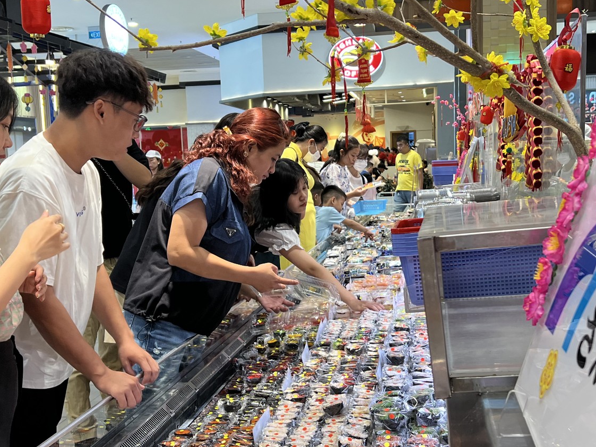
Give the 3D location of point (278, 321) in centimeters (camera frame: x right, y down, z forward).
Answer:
(-9, 44, 320)

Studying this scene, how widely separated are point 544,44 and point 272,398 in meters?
3.81

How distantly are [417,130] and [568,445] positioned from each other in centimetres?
2021

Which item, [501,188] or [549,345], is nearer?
[549,345]

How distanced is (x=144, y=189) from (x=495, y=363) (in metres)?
2.16

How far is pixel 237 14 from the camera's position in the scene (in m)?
14.7

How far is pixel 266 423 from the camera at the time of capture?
210cm

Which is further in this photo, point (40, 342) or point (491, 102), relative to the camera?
point (491, 102)

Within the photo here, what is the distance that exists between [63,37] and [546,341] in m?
11.5

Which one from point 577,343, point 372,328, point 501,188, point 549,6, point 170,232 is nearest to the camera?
point 577,343

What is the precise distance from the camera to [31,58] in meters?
9.89

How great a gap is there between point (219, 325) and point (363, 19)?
170 centimetres

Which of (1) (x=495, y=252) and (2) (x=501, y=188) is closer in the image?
(1) (x=495, y=252)

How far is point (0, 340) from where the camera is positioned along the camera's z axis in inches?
71.1

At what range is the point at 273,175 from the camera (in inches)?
151

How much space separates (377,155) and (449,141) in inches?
189

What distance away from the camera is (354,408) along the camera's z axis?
2222 mm

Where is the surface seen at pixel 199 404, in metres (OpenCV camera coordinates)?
(-0.31, 0.57, 2.25)

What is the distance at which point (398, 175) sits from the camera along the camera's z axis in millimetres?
12595

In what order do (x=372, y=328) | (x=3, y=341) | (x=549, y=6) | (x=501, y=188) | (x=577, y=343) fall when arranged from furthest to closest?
(x=549, y=6), (x=501, y=188), (x=372, y=328), (x=3, y=341), (x=577, y=343)

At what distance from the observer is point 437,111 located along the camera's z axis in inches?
504

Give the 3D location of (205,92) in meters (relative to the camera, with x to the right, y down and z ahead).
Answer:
(-3.12, -4.40, 24.36)

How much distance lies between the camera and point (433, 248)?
1.50m
